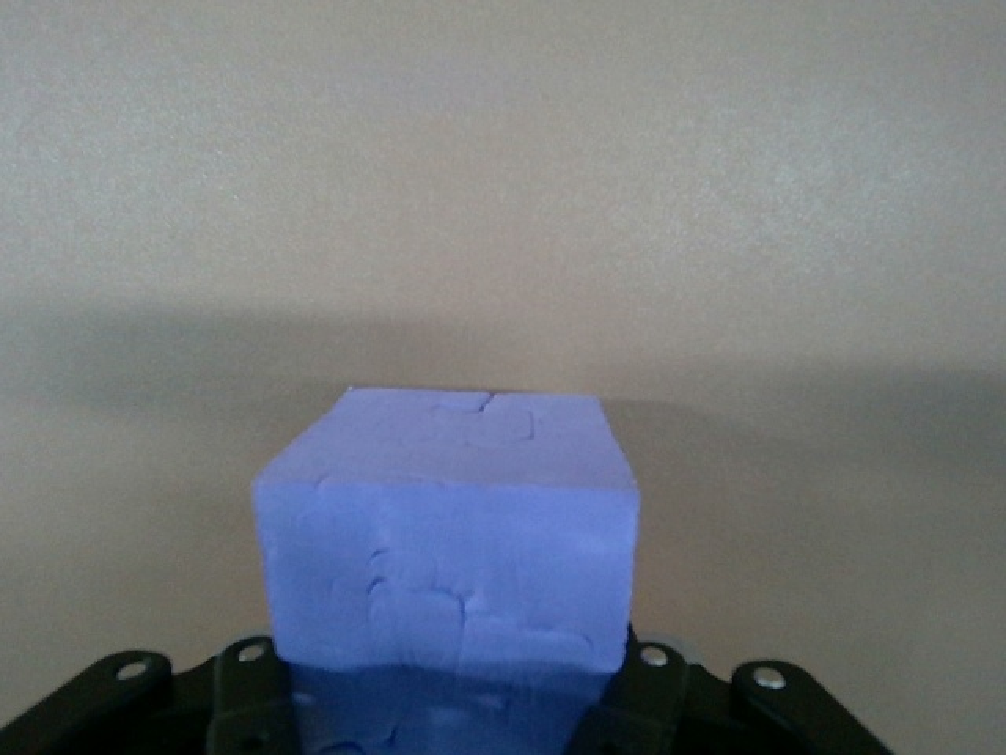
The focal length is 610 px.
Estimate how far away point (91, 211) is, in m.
0.178
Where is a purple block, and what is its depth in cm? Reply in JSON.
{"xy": [448, 530], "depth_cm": 10.8}
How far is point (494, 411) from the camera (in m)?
0.151
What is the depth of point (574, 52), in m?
0.169
